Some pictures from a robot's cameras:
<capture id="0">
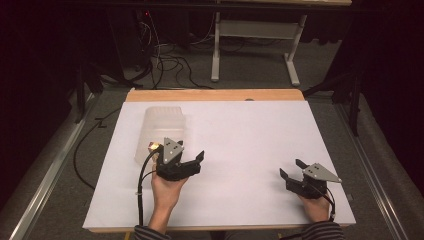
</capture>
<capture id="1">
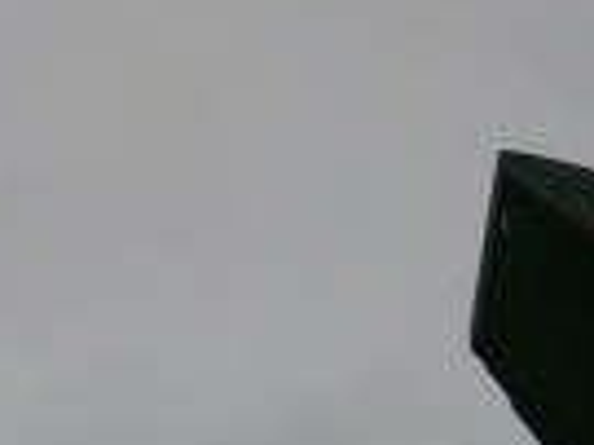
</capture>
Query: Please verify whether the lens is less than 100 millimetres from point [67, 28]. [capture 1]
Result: No
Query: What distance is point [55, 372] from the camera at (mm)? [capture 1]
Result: Maybe 250 millimetres.
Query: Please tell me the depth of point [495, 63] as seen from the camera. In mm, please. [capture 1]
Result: Roughly 393 millimetres.
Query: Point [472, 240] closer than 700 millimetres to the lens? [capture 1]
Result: Yes
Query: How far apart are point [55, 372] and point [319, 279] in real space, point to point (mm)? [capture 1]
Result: About 86 millimetres.
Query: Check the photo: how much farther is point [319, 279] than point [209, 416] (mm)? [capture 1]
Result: I'd say 42 millimetres.
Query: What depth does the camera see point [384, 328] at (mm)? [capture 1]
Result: I'd estimate 287 millimetres.
